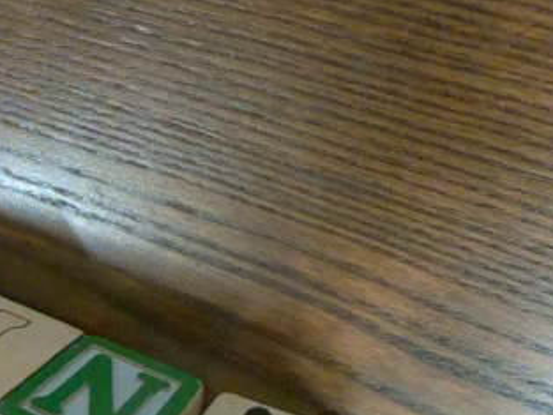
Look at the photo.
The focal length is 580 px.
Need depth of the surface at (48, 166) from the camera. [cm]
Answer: 11.9 cm
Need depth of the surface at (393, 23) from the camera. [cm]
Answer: 8.9 cm
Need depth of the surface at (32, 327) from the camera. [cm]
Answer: 12.3 cm
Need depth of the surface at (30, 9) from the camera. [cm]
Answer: 10.9 cm
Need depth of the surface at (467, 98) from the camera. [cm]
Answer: 8.8 cm
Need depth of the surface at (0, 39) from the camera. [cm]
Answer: 11.3 cm
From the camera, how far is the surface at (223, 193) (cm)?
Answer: 10.8 cm
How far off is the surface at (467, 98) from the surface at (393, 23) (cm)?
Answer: 1.6 cm
